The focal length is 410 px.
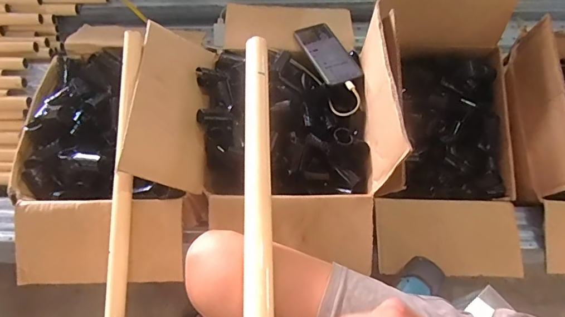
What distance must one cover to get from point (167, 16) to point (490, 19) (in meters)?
0.76

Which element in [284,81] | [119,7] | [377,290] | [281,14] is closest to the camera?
[377,290]

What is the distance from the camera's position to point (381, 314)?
313 mm

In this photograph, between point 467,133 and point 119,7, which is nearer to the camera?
point 467,133

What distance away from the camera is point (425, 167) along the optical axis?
0.80 metres

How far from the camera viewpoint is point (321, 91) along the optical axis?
77.2 cm

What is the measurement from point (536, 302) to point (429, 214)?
0.35 metres

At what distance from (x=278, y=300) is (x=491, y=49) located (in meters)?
0.69

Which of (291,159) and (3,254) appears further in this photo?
(3,254)

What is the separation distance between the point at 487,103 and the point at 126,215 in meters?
0.72

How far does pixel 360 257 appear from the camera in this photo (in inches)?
25.85

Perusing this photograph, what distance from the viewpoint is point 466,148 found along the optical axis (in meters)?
0.81

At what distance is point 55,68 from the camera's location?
77.7cm

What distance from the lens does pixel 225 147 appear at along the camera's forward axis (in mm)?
705

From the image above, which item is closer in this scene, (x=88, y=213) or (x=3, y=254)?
(x=88, y=213)

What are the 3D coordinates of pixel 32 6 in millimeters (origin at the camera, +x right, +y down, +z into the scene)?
(-594, -360, 961)

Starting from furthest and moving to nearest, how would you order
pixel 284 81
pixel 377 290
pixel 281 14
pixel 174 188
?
pixel 281 14 > pixel 284 81 > pixel 174 188 > pixel 377 290

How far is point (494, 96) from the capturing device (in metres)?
0.83

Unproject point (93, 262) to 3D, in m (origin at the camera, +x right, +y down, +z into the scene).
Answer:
(-0.299, 0.165, 0.642)

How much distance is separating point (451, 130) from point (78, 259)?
71.5 cm

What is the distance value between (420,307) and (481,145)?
492mm

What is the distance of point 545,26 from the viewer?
0.71 meters

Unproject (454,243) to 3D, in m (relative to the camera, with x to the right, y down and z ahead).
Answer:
(0.306, 0.152, 0.719)
